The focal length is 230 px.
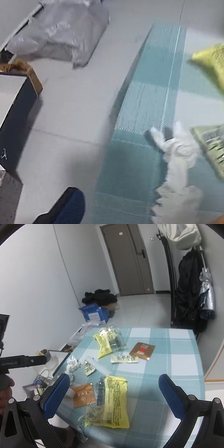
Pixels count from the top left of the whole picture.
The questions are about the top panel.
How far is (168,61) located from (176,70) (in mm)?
19

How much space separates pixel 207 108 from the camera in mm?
254

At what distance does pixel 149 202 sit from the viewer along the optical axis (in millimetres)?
199

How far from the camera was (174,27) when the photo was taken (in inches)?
13.47

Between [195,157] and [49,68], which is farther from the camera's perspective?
[49,68]

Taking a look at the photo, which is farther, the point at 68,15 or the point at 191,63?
the point at 68,15

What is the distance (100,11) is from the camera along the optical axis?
3.195ft

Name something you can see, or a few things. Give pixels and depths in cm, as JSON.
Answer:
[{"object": "tissue", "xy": [176, 173], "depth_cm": 21.1}]

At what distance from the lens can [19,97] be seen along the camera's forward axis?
1.854 ft

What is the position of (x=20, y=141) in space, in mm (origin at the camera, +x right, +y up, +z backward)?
(-318, -91, -725)

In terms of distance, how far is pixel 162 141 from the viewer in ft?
0.734

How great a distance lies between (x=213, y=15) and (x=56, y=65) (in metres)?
0.892

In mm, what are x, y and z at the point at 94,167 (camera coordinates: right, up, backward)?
(-55, -163, -665)

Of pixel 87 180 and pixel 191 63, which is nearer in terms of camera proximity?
pixel 191 63

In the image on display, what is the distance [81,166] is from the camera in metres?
0.670

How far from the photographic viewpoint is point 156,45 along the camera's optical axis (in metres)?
0.318

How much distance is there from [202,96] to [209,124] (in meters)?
0.040

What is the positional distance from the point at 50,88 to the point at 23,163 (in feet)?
0.988
